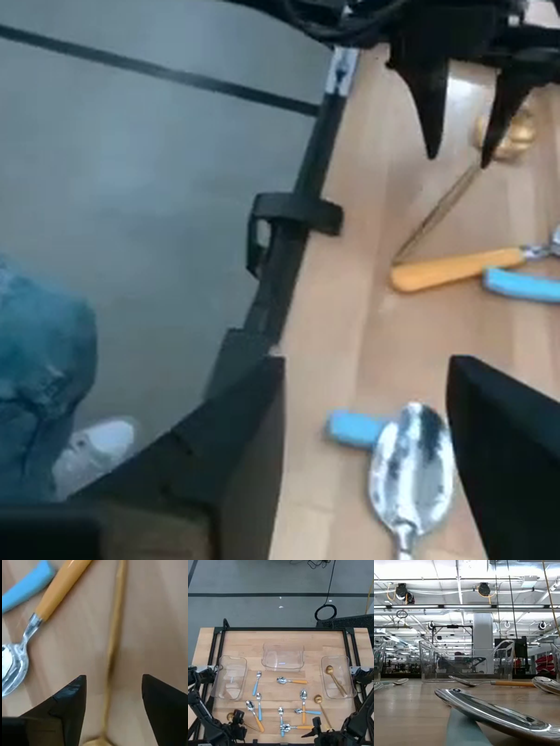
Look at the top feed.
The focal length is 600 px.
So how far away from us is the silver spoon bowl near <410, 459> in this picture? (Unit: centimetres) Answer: The silver spoon bowl near <410, 459> sits about 28.7 centimetres away.
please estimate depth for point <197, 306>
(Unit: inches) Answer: Estimated at 53.5 inches.
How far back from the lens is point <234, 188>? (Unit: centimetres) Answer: Looks like 161.2 centimetres.
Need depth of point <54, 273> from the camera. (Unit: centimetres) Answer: 137.2 centimetres.
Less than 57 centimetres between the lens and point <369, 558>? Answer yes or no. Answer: yes
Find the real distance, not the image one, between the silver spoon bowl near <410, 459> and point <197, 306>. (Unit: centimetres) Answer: Just about 110.1 centimetres.
